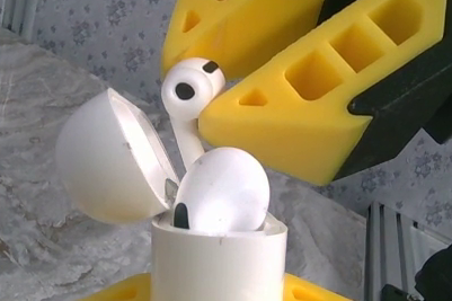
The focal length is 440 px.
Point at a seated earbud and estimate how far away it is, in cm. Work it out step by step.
Position in the image: (223, 193)
Opposite edges: (179, 185), (268, 196)
Size in the image = sqrt((268 - 179)^2 + (196 - 185)^2) = 90 px
True size ≈ 1.4 cm
Depth = focal length * true size / size in the image = 440 * 1.4 / 90 = 6.8 cm
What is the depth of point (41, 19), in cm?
84.5
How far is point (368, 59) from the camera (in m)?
0.09
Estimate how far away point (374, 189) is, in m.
0.68
